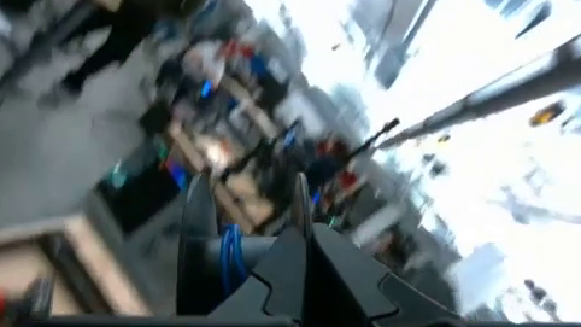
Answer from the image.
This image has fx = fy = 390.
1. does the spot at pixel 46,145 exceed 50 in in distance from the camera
yes
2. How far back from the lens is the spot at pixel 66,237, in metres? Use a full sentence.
Along the camera's viewing axis, the spot at pixel 66,237 is 0.817 m out.
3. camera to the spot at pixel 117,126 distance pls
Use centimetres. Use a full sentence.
Seen from the camera, the spot at pixel 117,126 lies at a depth of 346.0 cm.
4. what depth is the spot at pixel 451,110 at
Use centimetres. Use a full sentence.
The distance from the camera to the spot at pixel 451,110 is 323.6 cm.
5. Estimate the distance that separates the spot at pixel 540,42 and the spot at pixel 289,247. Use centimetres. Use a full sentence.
The segment joining the spot at pixel 540,42 and the spot at pixel 289,247 has a length of 277.3 cm.
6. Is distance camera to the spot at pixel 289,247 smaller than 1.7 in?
no
